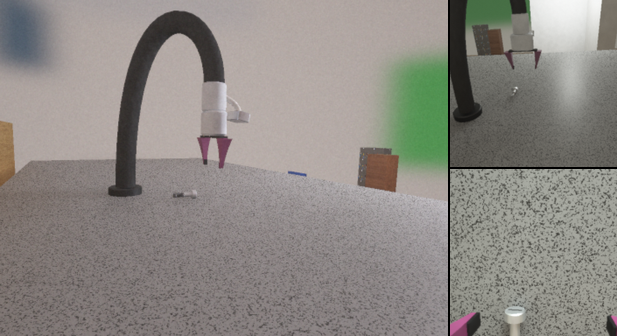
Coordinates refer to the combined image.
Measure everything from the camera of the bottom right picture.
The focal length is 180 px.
What distance separates the bolt at column 514, row 319 from the camera?
[a] 11 centimetres
[b] 19 centimetres
Answer:
[b] 19 centimetres
What distance separates pixel column 503, row 275 from the camera?
[a] 11 centimetres
[b] 21 centimetres
[c] 81 centimetres
[d] 42 centimetres
Answer:
[b] 21 centimetres
What distance separates pixel column 496, row 262 from the camera?
[a] 40 centimetres
[b] 21 centimetres
Answer:
[b] 21 centimetres
What distance separates pixel column 510, row 313 from the camera?
[a] 185 centimetres
[b] 42 centimetres
[c] 88 centimetres
[d] 20 centimetres
Answer:
[d] 20 centimetres
What distance separates pixel column 600, row 255 from the camera?
[a] 12 centimetres
[b] 19 centimetres
Answer:
[b] 19 centimetres
